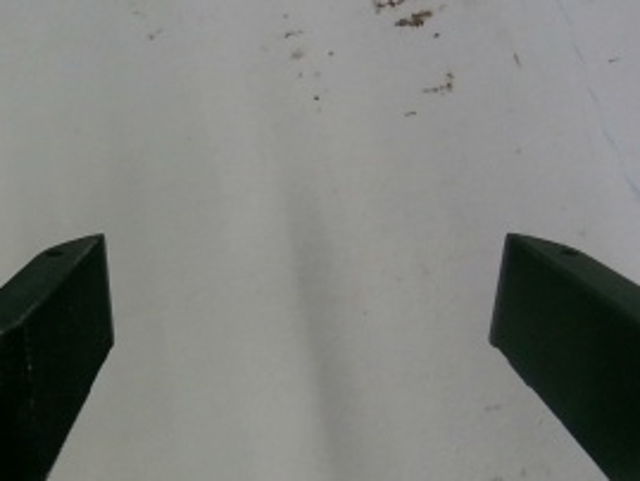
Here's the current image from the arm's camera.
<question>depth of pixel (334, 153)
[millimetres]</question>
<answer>226mm</answer>
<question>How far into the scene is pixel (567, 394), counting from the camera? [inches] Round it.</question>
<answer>3in</answer>
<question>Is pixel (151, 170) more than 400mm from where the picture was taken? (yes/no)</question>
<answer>no</answer>
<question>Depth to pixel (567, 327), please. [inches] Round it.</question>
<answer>3in</answer>
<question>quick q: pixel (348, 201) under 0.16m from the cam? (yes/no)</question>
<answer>no</answer>
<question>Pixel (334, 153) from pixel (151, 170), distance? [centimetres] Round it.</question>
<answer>8cm</answer>
